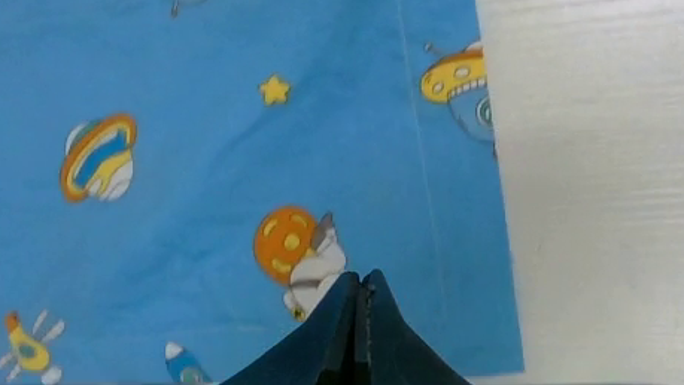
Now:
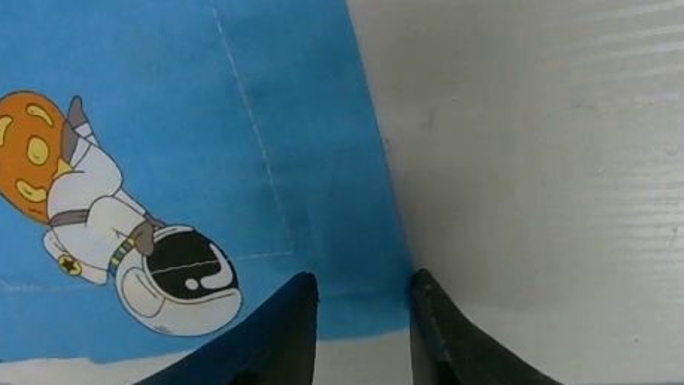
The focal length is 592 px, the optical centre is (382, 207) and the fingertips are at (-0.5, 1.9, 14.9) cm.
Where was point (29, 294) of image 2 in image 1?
[255, 333]
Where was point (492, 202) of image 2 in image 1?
[569, 299]
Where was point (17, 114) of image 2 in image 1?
[282, 219]
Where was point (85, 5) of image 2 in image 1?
[348, 164]
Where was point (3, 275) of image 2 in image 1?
[244, 318]
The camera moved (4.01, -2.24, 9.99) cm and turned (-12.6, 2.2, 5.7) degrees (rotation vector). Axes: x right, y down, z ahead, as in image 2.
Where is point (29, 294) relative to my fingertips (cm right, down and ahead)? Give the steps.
Match in image 1: (255, 333)
Lens distortion: small
Without the rotation = (255, 333) rotated by (12.6, -2.2, -5.7) degrees = (241, 214)
Parallax in x = 241 − 29 = 212 px
Pixels from centre = 241 − 382 = -141 px
Depth = (focal length × move right − pixels from centre × move ahead) ÷ parallax = (592 × 4.01 − (-141) × 9.99) ÷ 212 = (2373.92 − (-1408.59)) ÷ 212 = 3782.51 ÷ 212 = 17.8 cm
Right of the camera ≈ -10.8 cm
Down from the camera ≈ 2.7 cm
From the fingertips = (right, down, depth) − fingertips = (-10.8, 2.7, 17.8) − (-0.5, 1.9, 14.9) = (-10.3, 0.8, 2.9) cm
Between the fingers? no
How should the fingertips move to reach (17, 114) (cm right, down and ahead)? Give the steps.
Match in image 1: (282, 219)
Lens distortion: small
Without the rotation = (282, 219) rotated by (12.6, -2.2, -5.7) degrees = (251, 98)
Parallax in x = 251 − 17 = 234 px
Pixels from centre = 251 − 382 = -131 px
Depth = (focal length × move right − pixels from centre × move ahead) ÷ parallax = (592 × 4.01 − (-131) × 9.99) ÷ 234 = (2373.92 − (-1308.69)) ÷ 234 = 3682.61 ÷ 234 = 15.7 cm
Right of the camera = (x − centre x) × depth ÷ focal length = (17 − 382) × 15.7 ÷ 592 = -9.7 cm
Down from the camera = (y − centre y) × depth ÷ focal length = (114 − 207) × 15.7 ÷ 592 = -2.5 cm
From the fingertips = (right, down, depth) − fingertips = (-9.7, -2.5, 15.7) − (-0.5, 1.9, 14.9) = (-9.2, -4.4, 0.8) cm
Between the fingers? no
